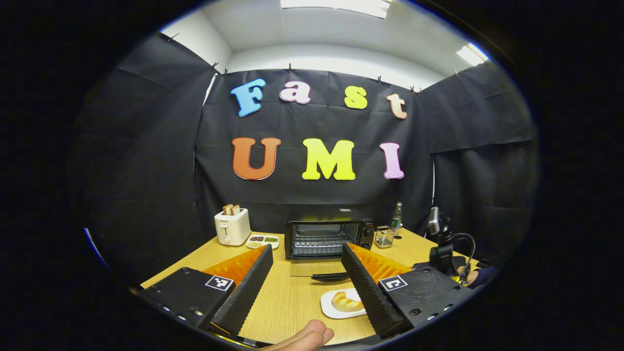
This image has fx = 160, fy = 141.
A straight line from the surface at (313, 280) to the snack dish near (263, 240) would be 361 mm long.
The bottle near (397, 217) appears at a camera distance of 721 mm.
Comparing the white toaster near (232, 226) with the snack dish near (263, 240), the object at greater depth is the snack dish.
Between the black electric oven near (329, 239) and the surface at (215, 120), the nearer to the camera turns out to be the black electric oven near (329, 239).
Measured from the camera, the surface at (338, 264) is 491 mm away.
